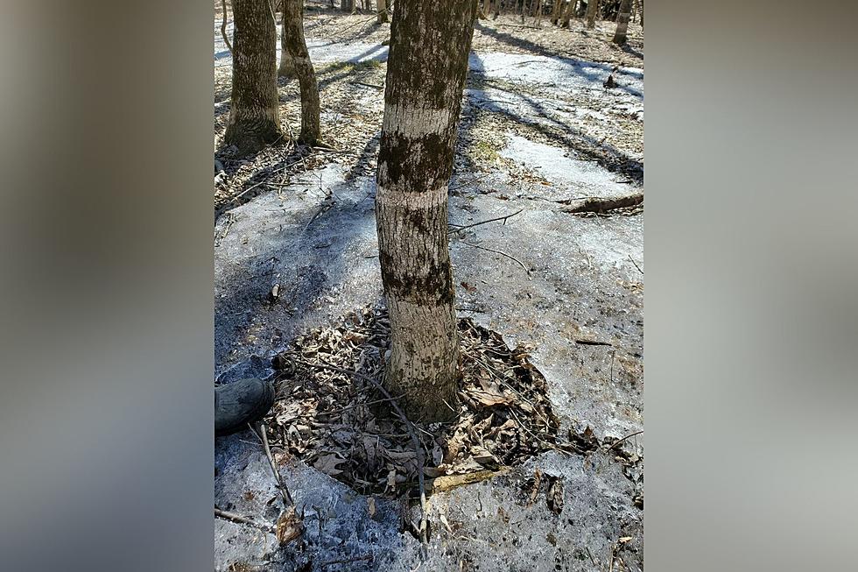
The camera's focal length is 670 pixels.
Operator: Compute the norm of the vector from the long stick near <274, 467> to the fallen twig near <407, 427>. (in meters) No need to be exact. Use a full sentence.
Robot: The distance from the long stick near <274, 467> to the fallen twig near <407, 427> is 0.3 m.
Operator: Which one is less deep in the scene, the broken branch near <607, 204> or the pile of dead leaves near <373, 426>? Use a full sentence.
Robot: For the broken branch near <607, 204> versus the pile of dead leaves near <373, 426>, closer to the camera is the pile of dead leaves.
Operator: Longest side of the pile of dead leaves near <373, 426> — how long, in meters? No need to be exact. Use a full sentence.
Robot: The overall length of the pile of dead leaves near <373, 426> works out to 0.6 m.
